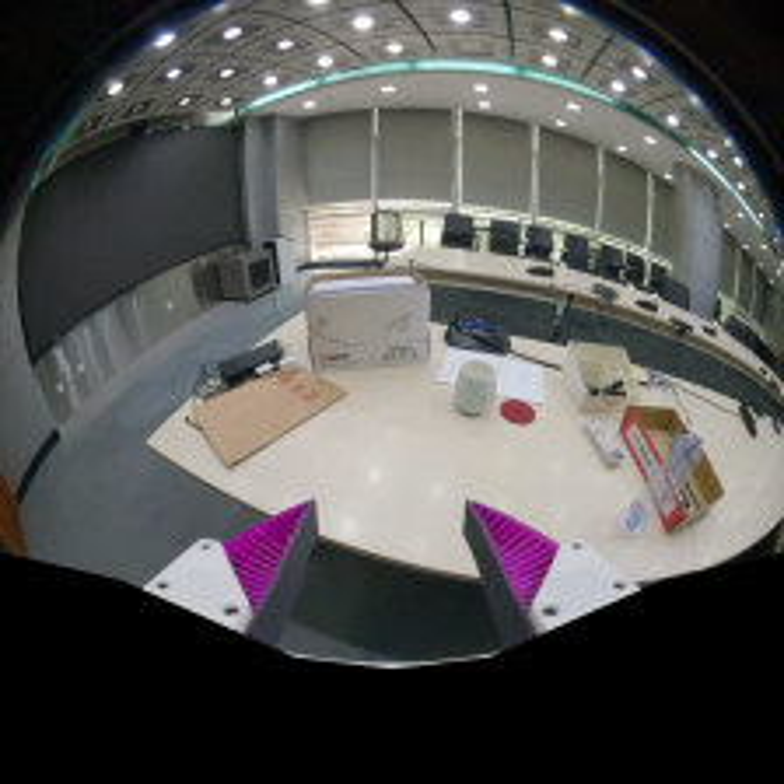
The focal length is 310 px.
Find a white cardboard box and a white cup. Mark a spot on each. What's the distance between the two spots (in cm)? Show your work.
White cardboard box: pixel (355, 320), depth ~ 74.6 cm
White cup: pixel (474, 390), depth ~ 63.5 cm
Gap in the image plane ~ 31.9 cm
Depth gap = 74.6 - 63.5 = 11.1 cm
Distance = sqrt(gap in the image plane**2 + depth gap**2) = sqrt(31.9**2 + 11.1**2) = 33.8 cm
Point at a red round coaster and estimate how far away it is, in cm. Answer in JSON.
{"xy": [516, 411], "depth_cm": 69.3}
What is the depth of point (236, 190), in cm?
331.9
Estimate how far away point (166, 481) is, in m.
1.346
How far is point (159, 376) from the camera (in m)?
2.244
